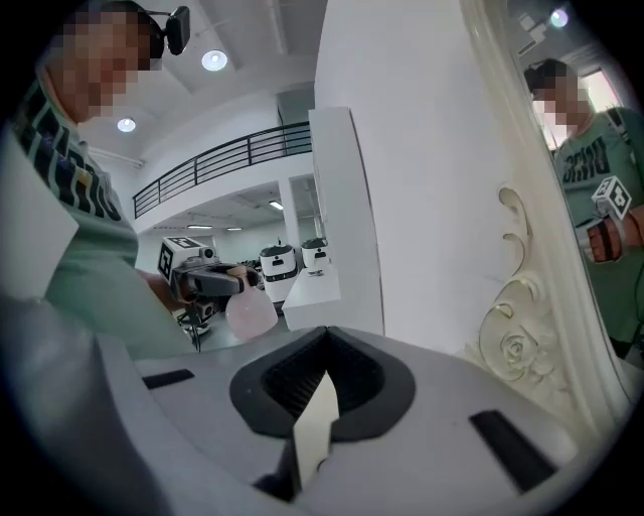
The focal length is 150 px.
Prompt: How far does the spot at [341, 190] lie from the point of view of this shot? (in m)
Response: Around 0.802 metres.

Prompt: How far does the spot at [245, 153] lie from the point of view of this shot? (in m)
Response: Around 2.897 metres.

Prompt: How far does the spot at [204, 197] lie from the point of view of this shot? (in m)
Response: Around 2.936 metres.

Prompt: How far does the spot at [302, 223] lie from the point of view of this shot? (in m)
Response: Around 5.773 metres.

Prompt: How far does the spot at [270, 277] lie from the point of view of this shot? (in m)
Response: Around 2.321 metres.

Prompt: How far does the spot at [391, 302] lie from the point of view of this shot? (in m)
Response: Around 0.750 metres.

